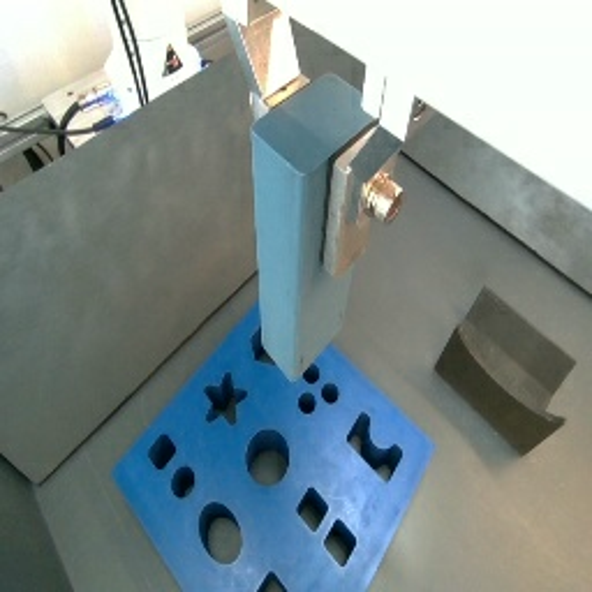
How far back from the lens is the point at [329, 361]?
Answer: About 402 mm
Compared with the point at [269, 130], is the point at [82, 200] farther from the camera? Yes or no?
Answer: Yes
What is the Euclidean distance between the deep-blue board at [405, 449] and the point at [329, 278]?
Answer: About 248 mm
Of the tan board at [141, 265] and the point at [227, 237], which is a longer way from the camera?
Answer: Not in view
